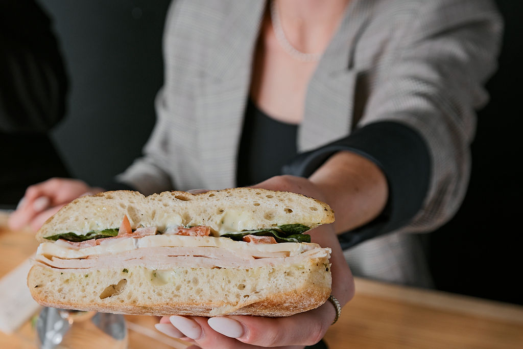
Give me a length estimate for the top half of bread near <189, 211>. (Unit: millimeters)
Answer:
145 mm
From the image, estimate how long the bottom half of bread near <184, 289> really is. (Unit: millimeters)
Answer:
144 mm
